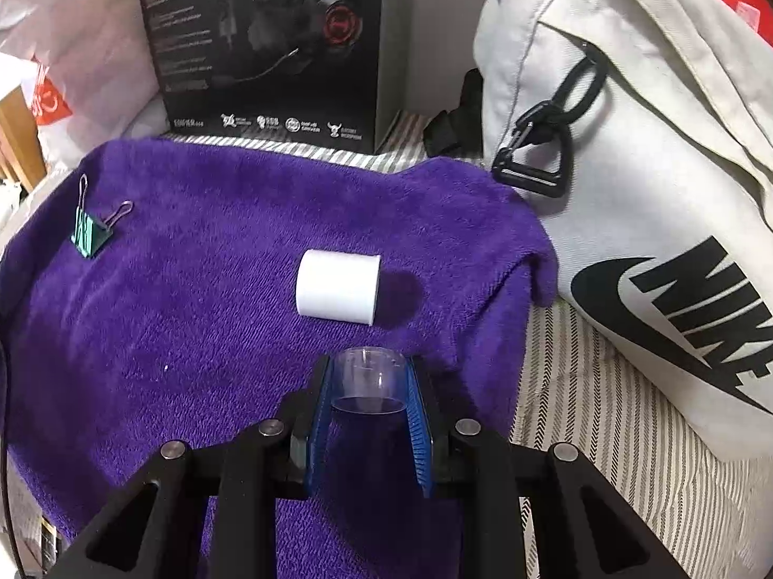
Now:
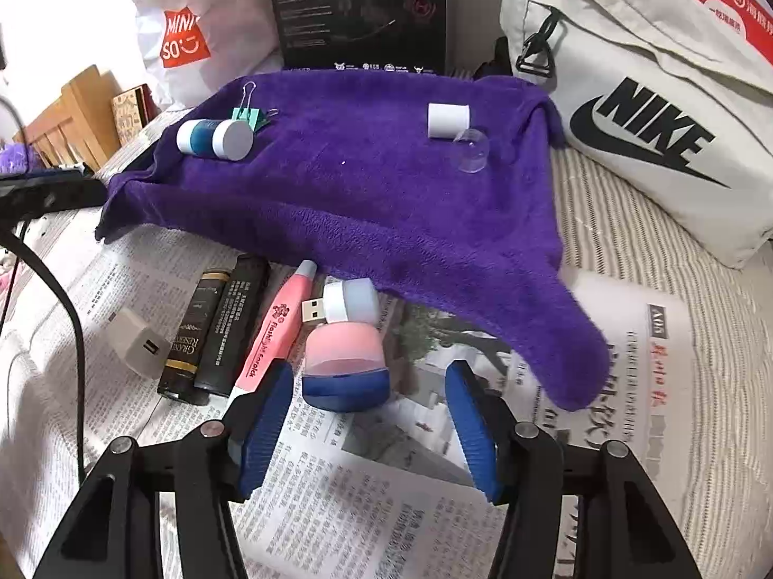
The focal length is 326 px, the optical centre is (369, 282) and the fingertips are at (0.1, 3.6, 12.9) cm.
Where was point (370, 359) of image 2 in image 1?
out of view
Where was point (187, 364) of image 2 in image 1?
out of view
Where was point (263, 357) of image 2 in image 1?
out of view
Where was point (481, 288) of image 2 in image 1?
out of view
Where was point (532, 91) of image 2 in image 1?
[517, 216]
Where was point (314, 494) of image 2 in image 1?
out of view
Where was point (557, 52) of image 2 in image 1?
[584, 147]
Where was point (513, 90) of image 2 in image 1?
[481, 204]
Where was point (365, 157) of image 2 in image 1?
[198, 357]
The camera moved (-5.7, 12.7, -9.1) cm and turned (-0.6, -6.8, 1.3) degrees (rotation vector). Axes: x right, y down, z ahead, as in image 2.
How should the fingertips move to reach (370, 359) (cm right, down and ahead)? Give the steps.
Same point in image 1: out of view, so can't triangulate
Estimated depth ≈ 12.7 cm
Right of the camera = (x - centre x) × depth / focal length = (370 - 369) × 12.7 / 326 = 0.0 cm
Down from the camera = (y - centre y) × depth / focal length = (359 - 282) × 12.7 / 326 = 3.0 cm
Offset = (right, down, depth) - fingertips = (0.0, 3.0, 12.7) - (0.1, 3.6, 12.9) = (-0.1, -0.6, -0.2) cm
Between the fingers? yes
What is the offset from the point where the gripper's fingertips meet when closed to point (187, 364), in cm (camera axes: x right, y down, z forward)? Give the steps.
Same point in image 1: out of view, so can't triangulate
Estimated depth ≈ 13.8 cm
Right of the camera ≈ -8.9 cm
Down from the camera ≈ 4.0 cm
Offset = (right, down, depth) - fingertips = (-8.9, 4.0, 13.8) - (0.1, 3.6, 12.9) = (-9.0, 0.4, 0.9) cm
Between the fingers? no
